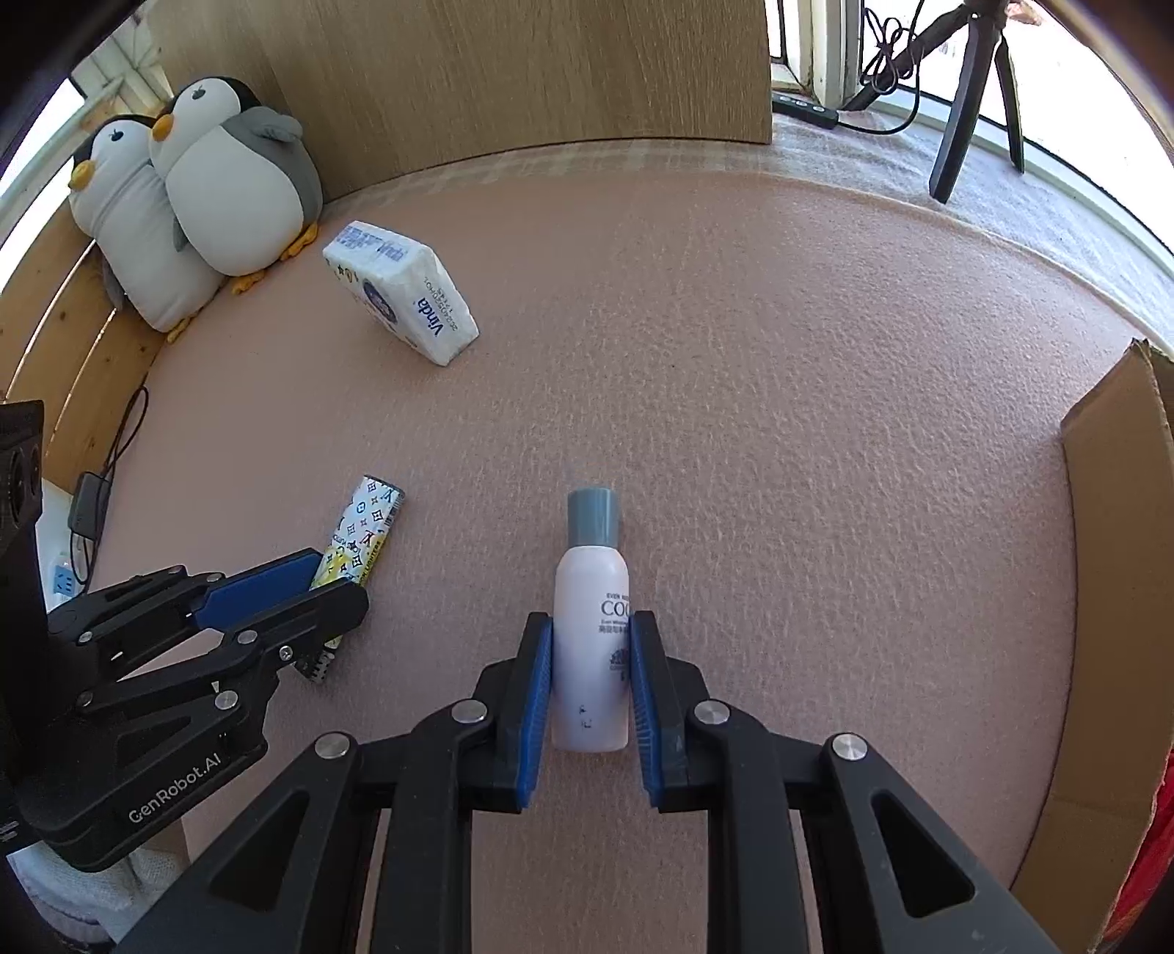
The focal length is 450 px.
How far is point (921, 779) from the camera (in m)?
0.092
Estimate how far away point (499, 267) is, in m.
0.196
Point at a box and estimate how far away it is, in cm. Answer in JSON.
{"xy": [397, 276], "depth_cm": 13.4}
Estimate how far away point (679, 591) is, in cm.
13.0
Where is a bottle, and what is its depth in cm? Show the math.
Position in the image: (588, 693)
Edge pixels: (553, 618), (627, 620)
Apparent span = sqrt((627 - 553)^2 + (620 - 618)^2) = 74 px
True span ≈ 1.8 cm
Distance from the camera = focal length * true span / apparent span = 450 * 1.8 / 74 = 10.9 cm
